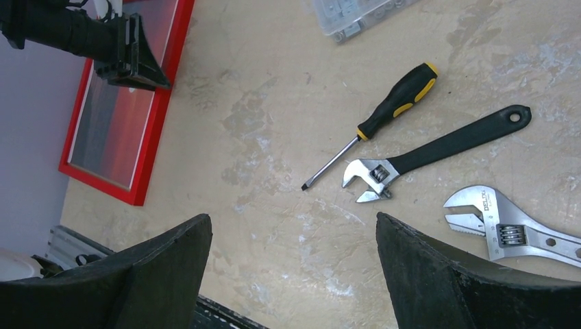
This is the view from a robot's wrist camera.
How far laterally do the gripper fingers have to travel to be aligned with the wrench @ (380, 171)? Reply in plain English. Looks like 9.5 cm to the right.
Checking alignment with the screwdriver shaft @ (313, 178): does the arm go left or right? Reply in plain English. For the screwdriver shaft @ (313, 178), it's right.
If the hand keeps moving straight where it points, how far until the fingertips are level with the wrench @ (380, 171)? Reply in plain English. Roughly 13.8 cm ahead of the tips.
how far till the fingertips are even with the screwdriver shaft @ (313, 178)
Reply in plain English. I'd say 16.3 cm.
